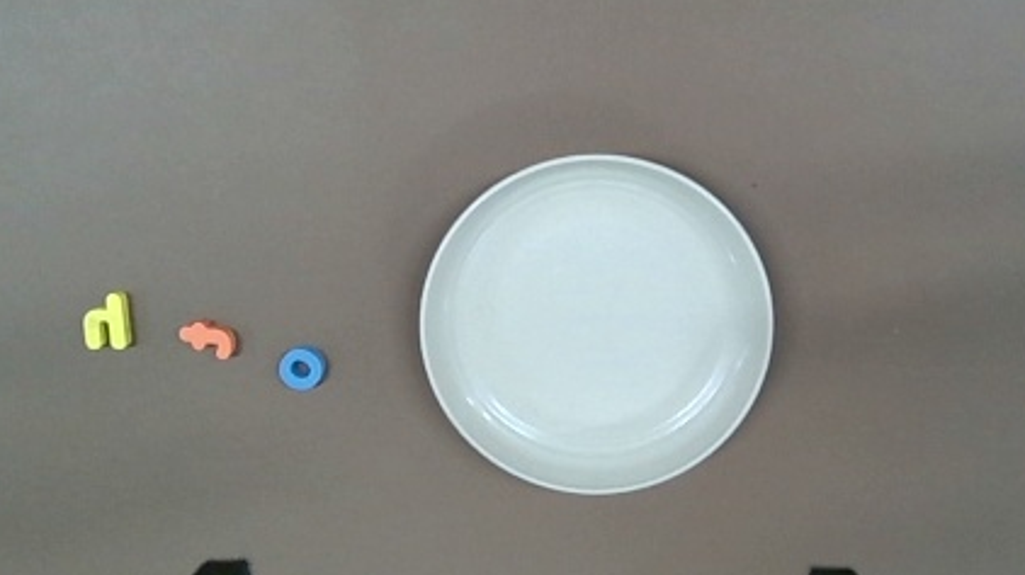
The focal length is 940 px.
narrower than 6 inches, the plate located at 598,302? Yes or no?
no

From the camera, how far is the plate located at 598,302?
54.6 centimetres

